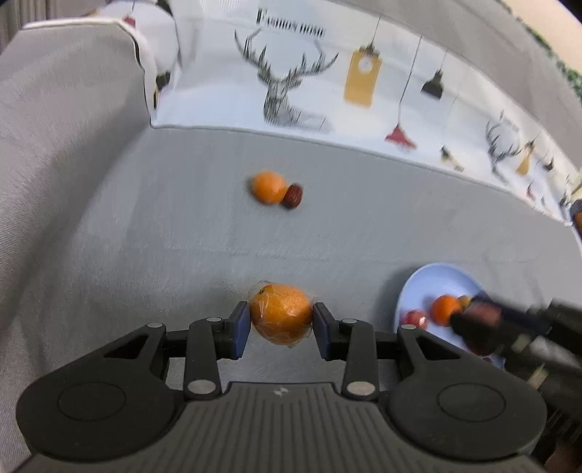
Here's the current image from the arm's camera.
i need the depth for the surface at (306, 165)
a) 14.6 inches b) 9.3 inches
a) 14.6 inches

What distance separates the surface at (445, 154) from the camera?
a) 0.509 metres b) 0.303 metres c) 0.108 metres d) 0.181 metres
a) 0.509 metres

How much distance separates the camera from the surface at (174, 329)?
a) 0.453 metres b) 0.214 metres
b) 0.214 metres

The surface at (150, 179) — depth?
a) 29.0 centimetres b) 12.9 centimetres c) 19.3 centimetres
a) 29.0 centimetres

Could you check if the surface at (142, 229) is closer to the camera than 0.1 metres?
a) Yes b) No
b) No

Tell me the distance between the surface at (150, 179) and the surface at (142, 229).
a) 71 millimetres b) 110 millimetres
a) 71 millimetres

